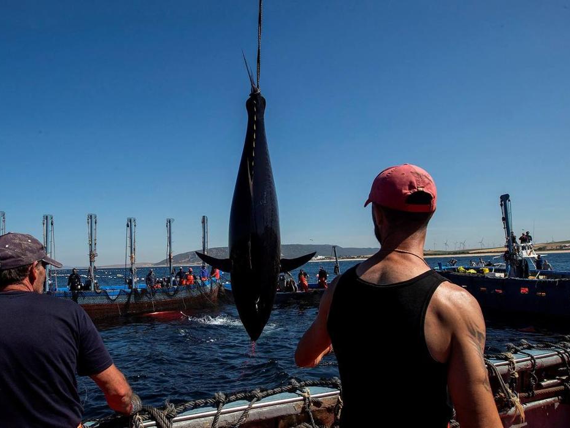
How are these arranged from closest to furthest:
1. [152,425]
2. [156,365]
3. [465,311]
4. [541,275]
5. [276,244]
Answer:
[465,311], [152,425], [276,244], [156,365], [541,275]

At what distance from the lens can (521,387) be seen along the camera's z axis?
396 centimetres

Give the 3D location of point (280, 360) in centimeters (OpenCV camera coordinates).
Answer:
(-17, 495, 1342)

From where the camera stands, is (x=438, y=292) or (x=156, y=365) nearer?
(x=438, y=292)

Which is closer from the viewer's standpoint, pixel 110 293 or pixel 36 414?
pixel 36 414

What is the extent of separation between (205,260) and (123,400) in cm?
158

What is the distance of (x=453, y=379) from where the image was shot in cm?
150

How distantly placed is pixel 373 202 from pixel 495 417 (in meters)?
0.95

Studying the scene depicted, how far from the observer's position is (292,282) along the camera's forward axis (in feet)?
87.7

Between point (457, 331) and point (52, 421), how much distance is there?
2127 millimetres

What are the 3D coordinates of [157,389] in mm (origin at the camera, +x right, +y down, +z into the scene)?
(-3450, 4753, 10740)

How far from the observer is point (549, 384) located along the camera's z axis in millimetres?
4035

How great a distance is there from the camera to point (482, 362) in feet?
4.87

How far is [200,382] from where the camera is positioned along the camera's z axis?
11.3m

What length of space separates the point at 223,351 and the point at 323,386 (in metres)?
12.7

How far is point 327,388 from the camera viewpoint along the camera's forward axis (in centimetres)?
335

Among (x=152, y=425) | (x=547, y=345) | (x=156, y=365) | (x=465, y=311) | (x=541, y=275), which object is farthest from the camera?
(x=541, y=275)

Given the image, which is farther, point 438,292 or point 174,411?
point 174,411

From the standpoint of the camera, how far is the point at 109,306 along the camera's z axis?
916 inches

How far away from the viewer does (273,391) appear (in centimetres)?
321

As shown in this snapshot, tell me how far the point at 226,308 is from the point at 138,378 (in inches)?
649

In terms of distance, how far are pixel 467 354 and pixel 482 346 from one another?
73 millimetres

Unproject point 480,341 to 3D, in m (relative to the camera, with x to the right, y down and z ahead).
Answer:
(0.74, 0.48, 1.51)
